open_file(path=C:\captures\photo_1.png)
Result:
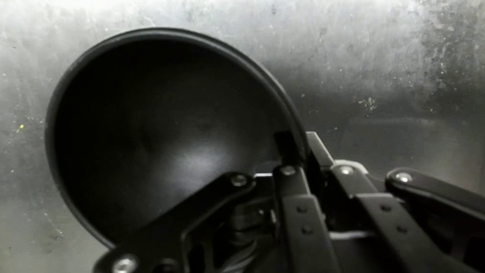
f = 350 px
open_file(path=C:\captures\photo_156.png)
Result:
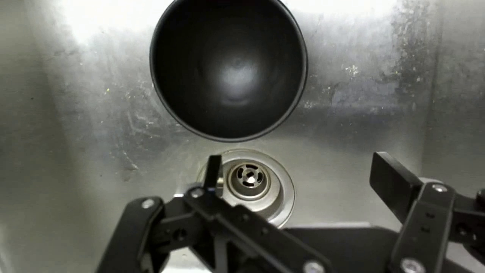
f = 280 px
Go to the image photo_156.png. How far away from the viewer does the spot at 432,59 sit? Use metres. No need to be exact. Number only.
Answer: 0.23
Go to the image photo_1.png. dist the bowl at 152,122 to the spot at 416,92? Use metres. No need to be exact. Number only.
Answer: 0.15
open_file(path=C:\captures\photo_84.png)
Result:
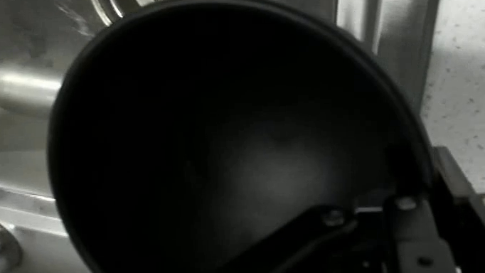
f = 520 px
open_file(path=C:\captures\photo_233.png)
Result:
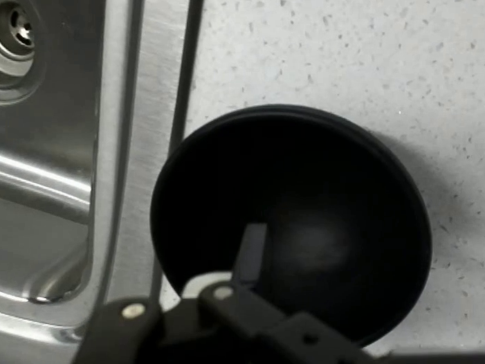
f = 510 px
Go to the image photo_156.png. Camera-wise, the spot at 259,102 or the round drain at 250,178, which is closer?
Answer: spot at 259,102
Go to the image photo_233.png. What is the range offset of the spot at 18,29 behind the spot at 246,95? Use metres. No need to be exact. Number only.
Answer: 0.22
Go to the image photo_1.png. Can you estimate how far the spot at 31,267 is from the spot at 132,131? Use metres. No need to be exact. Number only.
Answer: 0.16
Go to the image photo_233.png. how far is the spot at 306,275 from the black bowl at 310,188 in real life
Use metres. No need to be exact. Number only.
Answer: 0.05
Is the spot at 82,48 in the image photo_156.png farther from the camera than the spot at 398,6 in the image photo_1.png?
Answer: yep
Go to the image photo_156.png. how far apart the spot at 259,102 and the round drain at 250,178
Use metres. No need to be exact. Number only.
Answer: 0.10
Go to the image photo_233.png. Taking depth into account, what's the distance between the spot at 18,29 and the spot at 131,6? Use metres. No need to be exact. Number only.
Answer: 0.28
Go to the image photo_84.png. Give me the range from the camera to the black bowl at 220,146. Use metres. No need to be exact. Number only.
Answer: 0.20
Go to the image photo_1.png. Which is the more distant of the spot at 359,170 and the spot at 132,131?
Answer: spot at 132,131
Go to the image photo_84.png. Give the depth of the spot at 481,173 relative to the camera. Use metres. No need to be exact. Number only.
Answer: 0.29
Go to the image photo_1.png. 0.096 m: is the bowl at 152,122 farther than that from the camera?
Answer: yep
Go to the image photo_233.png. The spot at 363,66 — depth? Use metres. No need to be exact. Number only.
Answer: 0.25
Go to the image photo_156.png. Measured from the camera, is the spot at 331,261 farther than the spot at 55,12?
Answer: nope
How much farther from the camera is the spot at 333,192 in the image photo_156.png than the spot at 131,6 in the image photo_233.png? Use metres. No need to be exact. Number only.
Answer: 0.04
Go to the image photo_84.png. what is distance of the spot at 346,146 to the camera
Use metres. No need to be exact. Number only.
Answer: 0.19
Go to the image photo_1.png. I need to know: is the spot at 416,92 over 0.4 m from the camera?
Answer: nope
